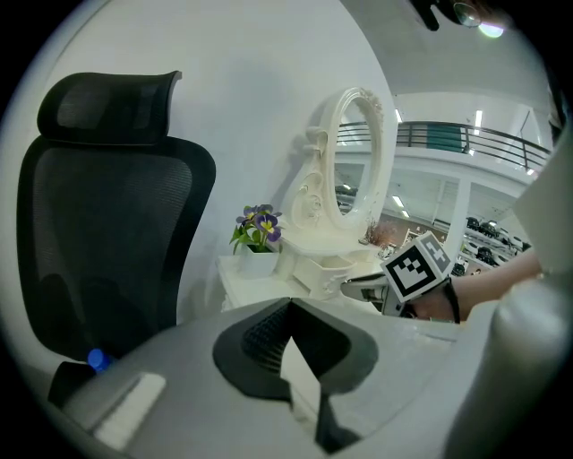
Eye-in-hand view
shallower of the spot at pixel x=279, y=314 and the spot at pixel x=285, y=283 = the spot at pixel x=279, y=314
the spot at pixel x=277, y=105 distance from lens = 11.5 in
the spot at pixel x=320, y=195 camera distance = 14.8 in
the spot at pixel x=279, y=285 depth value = 10.2 in
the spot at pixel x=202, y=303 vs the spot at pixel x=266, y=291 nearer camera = the spot at pixel x=266, y=291
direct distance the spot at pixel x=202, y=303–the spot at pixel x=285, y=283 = 10.7 in
